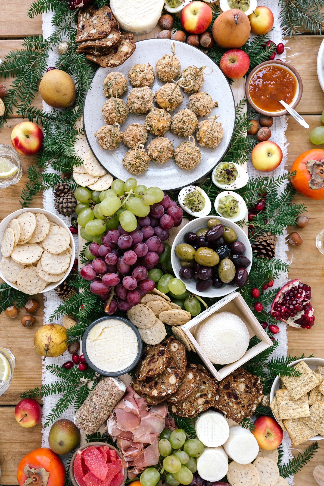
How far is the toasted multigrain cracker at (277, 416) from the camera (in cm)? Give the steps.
Edges: (273, 397), (284, 431)
True span ≈ 5.5 cm
Span in pixels = √((284 − 273)² + (431 − 397)²) = 36 px
Focal length ≈ 490 px
Distance from the camera = focal length × true span ÷ span in pixels = 490 × 5.5 ÷ 36 = 74.9 cm
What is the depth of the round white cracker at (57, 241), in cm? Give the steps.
Edges: (42, 241), (69, 241)
True span ≈ 4.2 cm
Span in pixels = 69 − 42 = 27 px
Distance from the camera = focal length × true span ÷ span in pixels = 490 × 4.2 ÷ 27 = 76.2 cm
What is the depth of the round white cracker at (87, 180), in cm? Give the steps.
Edges: (72, 175), (98, 178)
True span ≈ 4.0 cm
Span in pixels = √((98 − 72)² + (178 − 175)²) = 26 px
Distance from the camera = focal length × true span ÷ span in pixels = 490 × 4.0 ÷ 26 = 75.4 cm
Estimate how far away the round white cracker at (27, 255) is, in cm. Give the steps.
Edges: (11, 253), (42, 253)
True span ≈ 4.7 cm
Span in pixels = 42 − 11 = 31 px
Distance from the camera = focal length × true span ÷ span in pixels = 490 × 4.7 ÷ 31 = 74.3 cm
